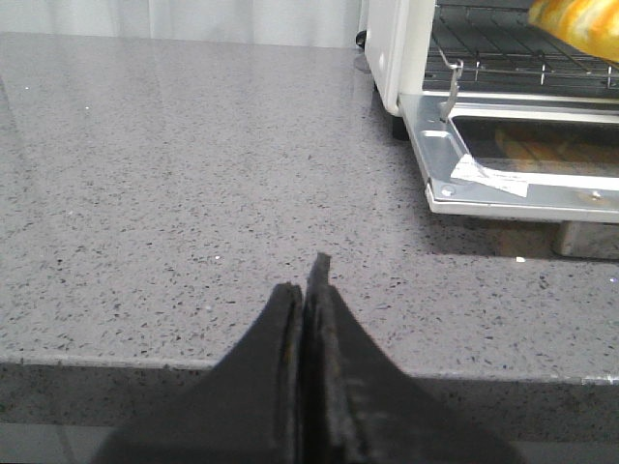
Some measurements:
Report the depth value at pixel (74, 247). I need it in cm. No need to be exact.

~25 centimetres

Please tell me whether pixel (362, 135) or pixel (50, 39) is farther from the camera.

pixel (50, 39)

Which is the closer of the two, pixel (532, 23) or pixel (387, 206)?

pixel (387, 206)

